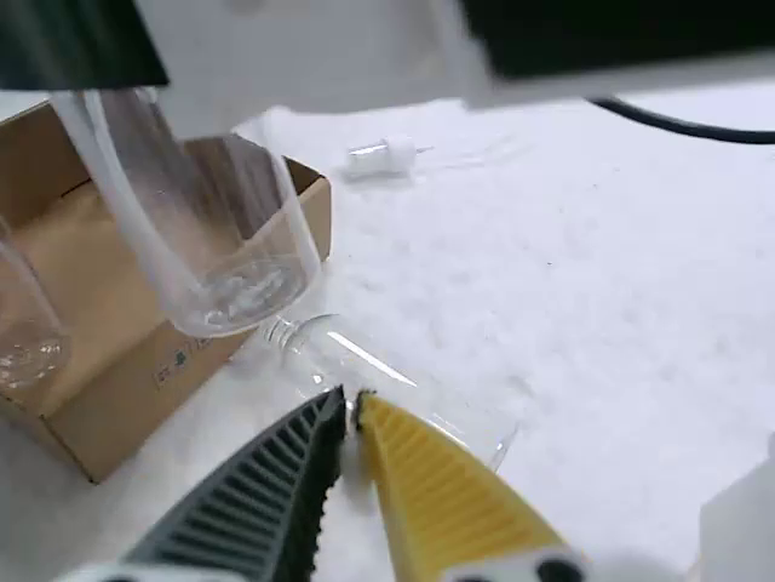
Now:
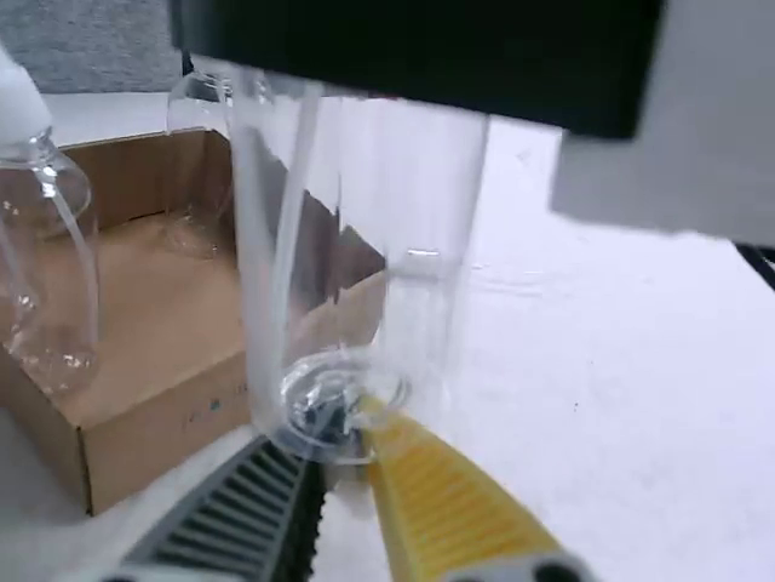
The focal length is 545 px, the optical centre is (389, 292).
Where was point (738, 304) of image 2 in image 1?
[711, 116]
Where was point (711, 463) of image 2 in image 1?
[690, 288]
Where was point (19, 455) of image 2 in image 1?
[19, 446]
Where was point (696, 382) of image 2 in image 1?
[671, 210]
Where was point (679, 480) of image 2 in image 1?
[659, 312]
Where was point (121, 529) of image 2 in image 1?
[129, 488]
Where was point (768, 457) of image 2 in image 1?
[750, 268]
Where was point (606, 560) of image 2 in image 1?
[590, 405]
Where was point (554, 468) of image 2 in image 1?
[531, 332]
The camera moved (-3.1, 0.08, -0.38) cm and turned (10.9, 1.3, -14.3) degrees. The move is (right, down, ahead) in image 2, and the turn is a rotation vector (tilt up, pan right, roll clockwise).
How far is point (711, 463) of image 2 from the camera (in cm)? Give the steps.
Same point in image 1: (690, 288)
Lens distortion: small
Without the rotation = (690, 288) rotated by (-10.9, -1.3, 14.3) degrees = (661, 466)
Parallax in x = 661 - 711 = -50 px
Pixels from centre = 661 - 389 = 272 px
Depth = (focal length * move right - pixels from centre * move ahead) / parallax = (545 * (-3.1) - 272 * (-0.38)) / (-50) = (-1689.5 - (-103.36)) / (-50) = -1586.14 / (-50) = 31.7 cm
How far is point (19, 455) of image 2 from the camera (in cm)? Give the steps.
Same point in image 1: (19, 446)
Lens distortion: small
Without the rotation = (19, 446) rotated by (-10.9, -1.3, 14.3) degrees = (-64, 459)
Parallax in x = -64 - 19 = -83 px
Pixels from centre = -64 - 389 = -453 px
Depth = (focal length * move right - pixels from centre * move ahead) / parallax = (545 * (-3.1) - (-453) * (-0.38)) / (-83) = (-1689.5 - 172.14) / (-83) = -1861.64 / (-83) = 22.4 cm
